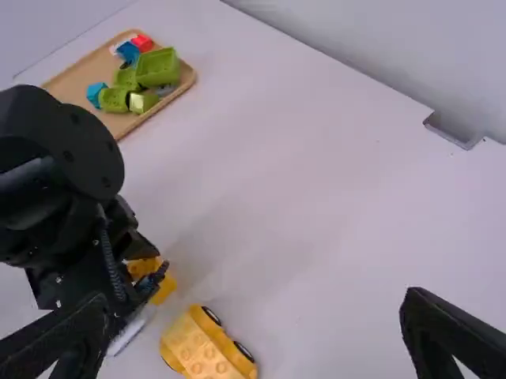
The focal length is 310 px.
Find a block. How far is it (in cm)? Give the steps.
Position in the image: (93, 90)
Edges: (92, 103), (99, 82)
Size in the image = sqrt((99 - 92)^2 + (103 - 82)^2) = 22 px
True size ≈ 3.9 cm
Depth = focal length * true size / size in the image = 310 * 3.9 / 22 = 55.0 cm
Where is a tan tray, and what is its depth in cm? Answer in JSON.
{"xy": [96, 67], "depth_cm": 62.2}
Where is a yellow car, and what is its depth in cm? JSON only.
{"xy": [198, 349], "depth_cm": 28.0}
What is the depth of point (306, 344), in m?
0.30
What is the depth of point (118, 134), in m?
0.50
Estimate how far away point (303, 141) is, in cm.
42.4
